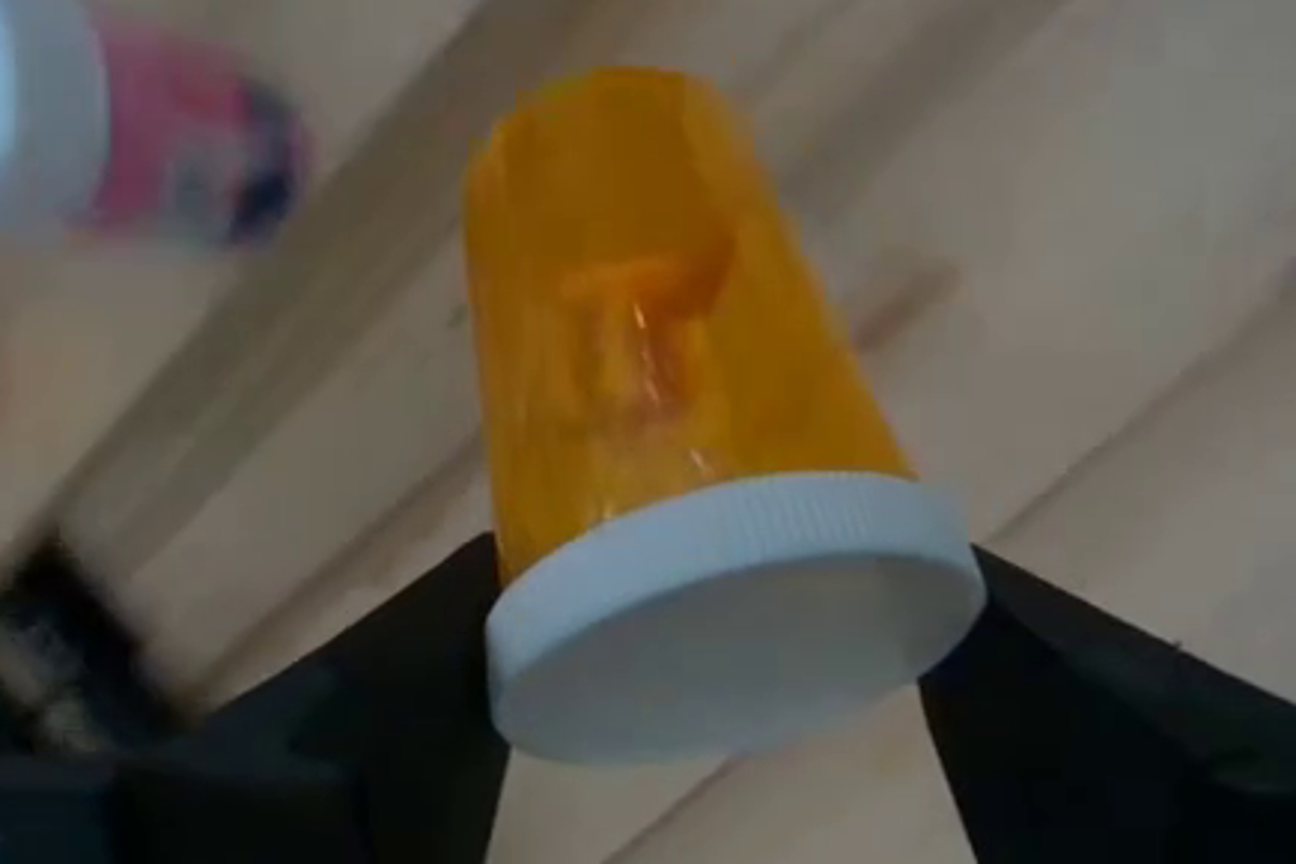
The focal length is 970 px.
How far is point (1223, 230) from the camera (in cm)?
29.4
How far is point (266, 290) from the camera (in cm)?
35.6
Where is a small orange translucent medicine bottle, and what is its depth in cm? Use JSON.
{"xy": [743, 573], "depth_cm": 7.3}
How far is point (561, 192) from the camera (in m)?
0.104
